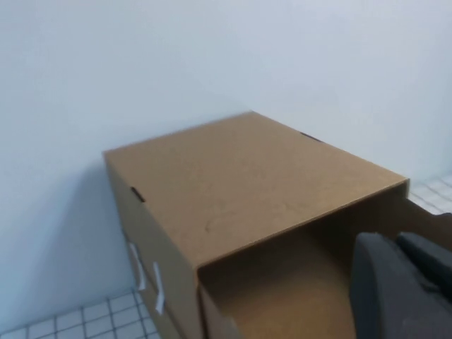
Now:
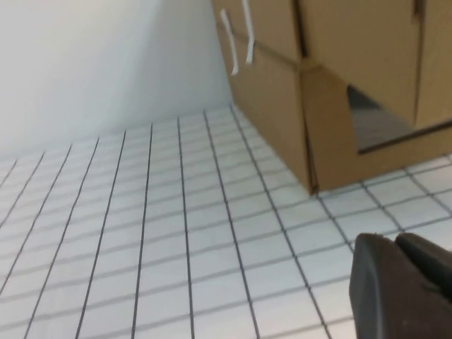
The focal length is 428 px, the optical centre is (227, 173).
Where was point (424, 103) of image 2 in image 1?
out of view
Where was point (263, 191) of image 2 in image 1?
out of view
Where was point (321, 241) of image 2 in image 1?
out of view
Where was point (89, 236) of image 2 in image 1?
out of view
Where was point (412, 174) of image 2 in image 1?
out of view
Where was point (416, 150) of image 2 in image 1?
out of view
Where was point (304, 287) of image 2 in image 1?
out of view
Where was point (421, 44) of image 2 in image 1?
out of view
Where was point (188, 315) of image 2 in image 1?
out of view
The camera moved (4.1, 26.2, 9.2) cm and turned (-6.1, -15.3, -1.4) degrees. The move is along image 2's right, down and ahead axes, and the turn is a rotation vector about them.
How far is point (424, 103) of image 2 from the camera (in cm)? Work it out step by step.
In image 1: out of view, so can't triangulate
Depth by eye ≈ 24.2 cm
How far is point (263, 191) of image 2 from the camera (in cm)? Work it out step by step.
In image 1: out of view, so can't triangulate
Depth by eye ≈ 49.2 cm
